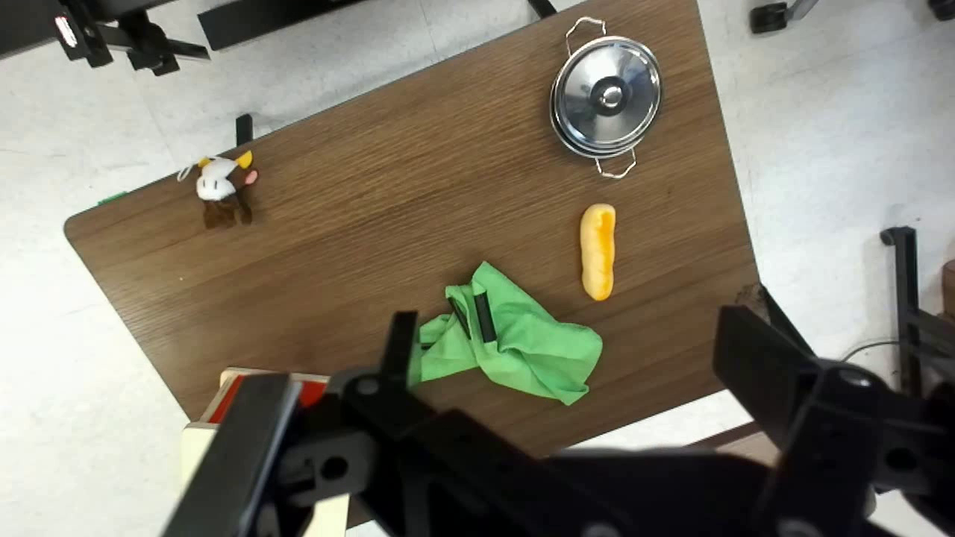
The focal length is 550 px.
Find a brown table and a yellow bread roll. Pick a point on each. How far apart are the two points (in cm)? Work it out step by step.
Brown table: at (320, 253), depth ≈ 53.6 cm
Yellow bread roll: at (597, 253), depth ≈ 52.8 cm
Difference across the image ≈ 27.0 cm
Depth difference = 53.6 - 52.8 = 0.8 cm
Total distance = √(difference across the image² + depth difference²) = √(27.0² + 0.8²) = 27.0 cm
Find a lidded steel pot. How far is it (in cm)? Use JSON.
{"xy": [608, 94], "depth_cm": 46.5}
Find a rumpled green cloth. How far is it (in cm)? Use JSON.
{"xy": [536, 358], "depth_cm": 54.9}
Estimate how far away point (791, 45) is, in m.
1.132
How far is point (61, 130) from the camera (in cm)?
113.5
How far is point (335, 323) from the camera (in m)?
0.564
